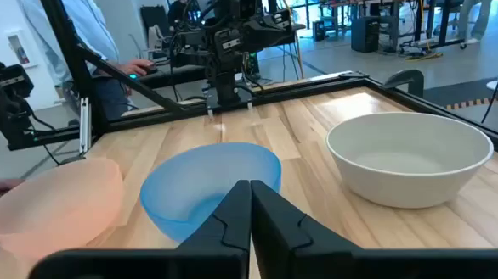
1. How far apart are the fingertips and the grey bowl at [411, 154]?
38.9 cm.
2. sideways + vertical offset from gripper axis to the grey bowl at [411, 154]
Right: 25.9 cm; down: 10.0 cm.
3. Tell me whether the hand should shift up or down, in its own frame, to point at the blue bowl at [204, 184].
Down.
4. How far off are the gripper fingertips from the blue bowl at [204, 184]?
27.5 cm.
